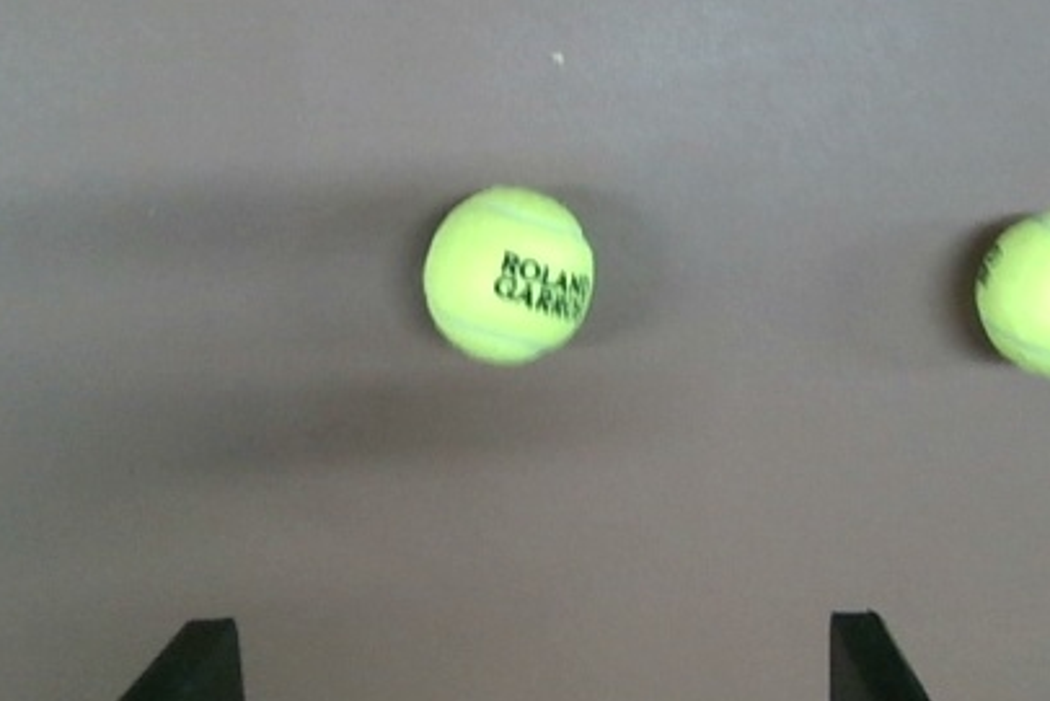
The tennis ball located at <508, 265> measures 6cm across.
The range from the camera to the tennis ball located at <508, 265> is 37cm.
